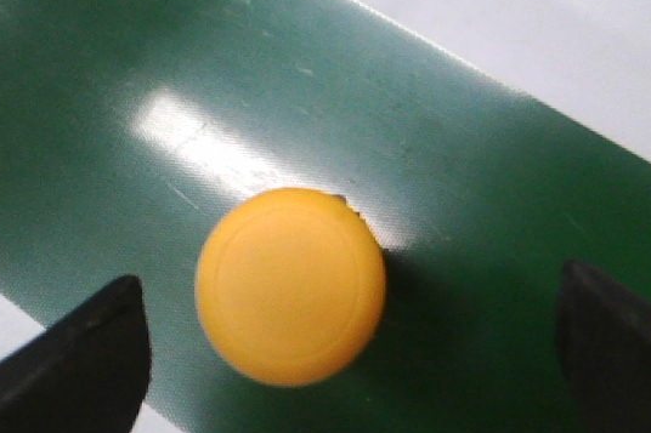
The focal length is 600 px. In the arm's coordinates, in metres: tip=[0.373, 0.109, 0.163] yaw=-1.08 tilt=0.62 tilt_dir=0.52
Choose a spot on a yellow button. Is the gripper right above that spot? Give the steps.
Yellow button: pixel (292, 272)
Spot straight below the gripper: (361, 315)
Gap right in the picture ≈ -0.014 m
Gap up in the picture ≈ 0.008 m
Picture right, in the arm's axes = (cos(yaw), sin(yaw)) = (cos(-1.08), sin(-1.08)) = (0.471, -0.882)
Picture up, in the arm's axes = (-sin(yaw), cos(yaw)) = (0.882, 0.471)
Move = gap right × picture right + gap up × picture up = -0.014 × (0.471, -0.882) + 0.008 × (0.882, 0.471) = (0.000, 0.016) m
Target = tip + move = (0.373, 0.109) + (0.000, 0.016) = (0.373, 0.125) m
Distance to move = √(0.000² + 0.016²) = 0.016 m
Lined up (within 0.02 m)? 0.016 < 0.02, so yes
